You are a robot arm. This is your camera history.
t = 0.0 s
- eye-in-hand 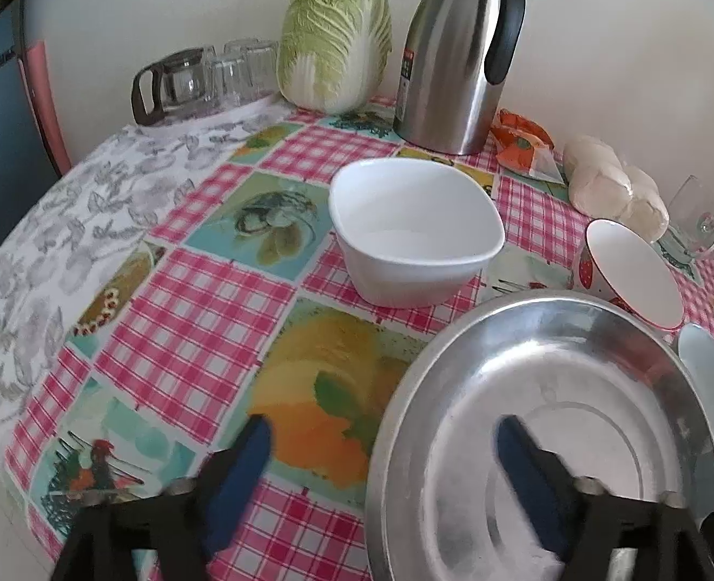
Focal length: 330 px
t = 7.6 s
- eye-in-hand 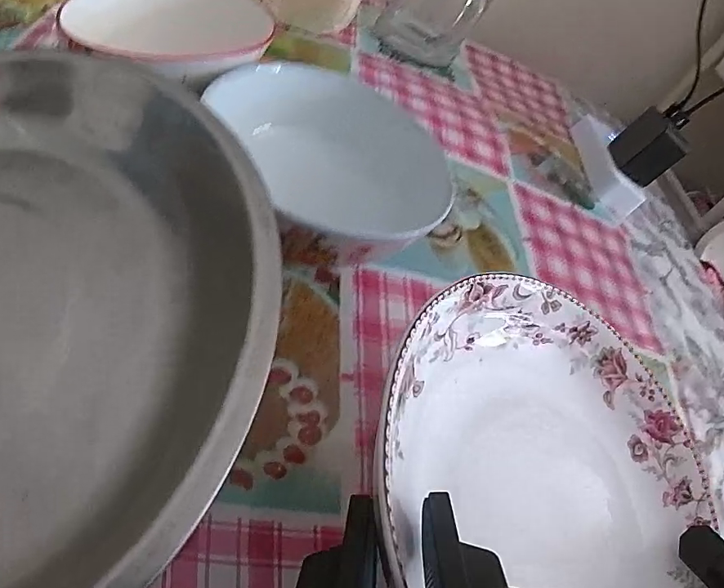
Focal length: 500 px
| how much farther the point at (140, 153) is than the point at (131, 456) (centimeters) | 5 |
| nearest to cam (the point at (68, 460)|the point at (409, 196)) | point at (68, 460) |
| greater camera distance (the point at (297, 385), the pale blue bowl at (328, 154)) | pale blue bowl at (328, 154) |
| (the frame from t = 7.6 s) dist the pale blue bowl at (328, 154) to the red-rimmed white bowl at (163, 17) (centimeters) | 14 |
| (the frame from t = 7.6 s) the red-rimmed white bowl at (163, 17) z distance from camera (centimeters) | 24 |
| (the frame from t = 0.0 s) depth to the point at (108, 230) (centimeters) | 28 |
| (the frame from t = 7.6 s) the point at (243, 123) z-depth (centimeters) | 22 |
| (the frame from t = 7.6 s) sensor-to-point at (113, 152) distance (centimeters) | 17 |
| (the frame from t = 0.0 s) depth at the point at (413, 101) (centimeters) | 35 |
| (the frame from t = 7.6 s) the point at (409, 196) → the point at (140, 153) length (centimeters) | 12 |
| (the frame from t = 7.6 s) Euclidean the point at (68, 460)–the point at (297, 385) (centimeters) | 10 |
